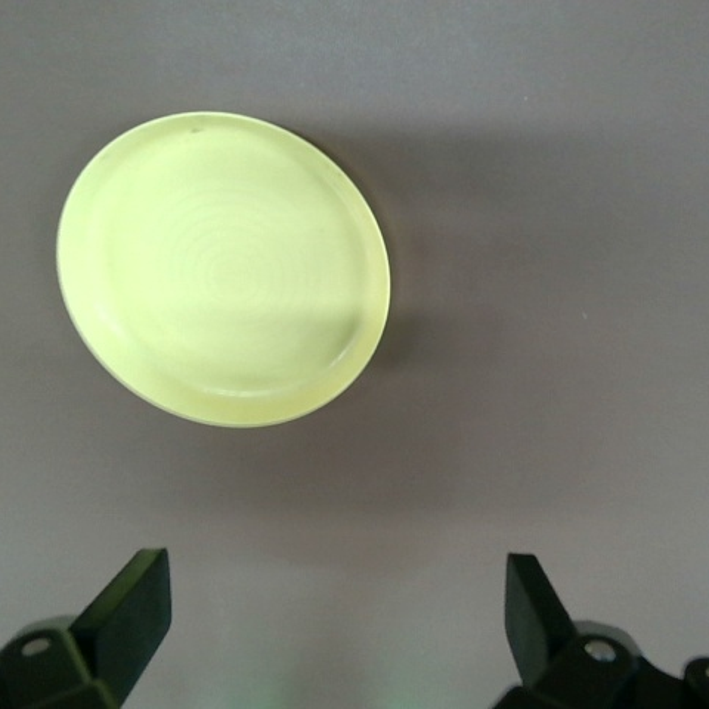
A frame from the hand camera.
### Edge to edge, how wide is the yellow plate, in centimetres?
18.9 centimetres

### What's the range from the camera to the yellow plate, in centimetres?
33.6 centimetres

